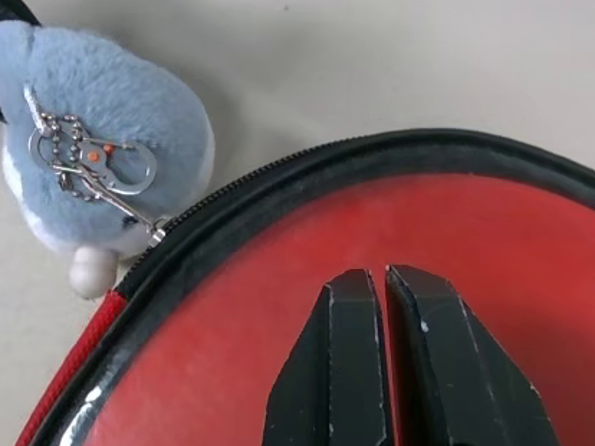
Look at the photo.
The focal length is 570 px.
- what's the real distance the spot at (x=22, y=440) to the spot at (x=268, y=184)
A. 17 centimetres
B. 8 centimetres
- B. 8 centimetres
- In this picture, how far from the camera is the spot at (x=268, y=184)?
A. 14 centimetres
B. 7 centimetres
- A. 14 centimetres
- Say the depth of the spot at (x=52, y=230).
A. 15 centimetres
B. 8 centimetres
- A. 15 centimetres
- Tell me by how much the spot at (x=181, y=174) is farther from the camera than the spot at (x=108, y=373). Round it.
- 3 centimetres
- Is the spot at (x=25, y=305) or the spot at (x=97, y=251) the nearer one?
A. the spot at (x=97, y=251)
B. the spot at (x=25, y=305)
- A. the spot at (x=97, y=251)
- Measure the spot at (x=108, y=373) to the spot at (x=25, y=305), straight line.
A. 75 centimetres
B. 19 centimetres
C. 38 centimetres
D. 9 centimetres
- D. 9 centimetres
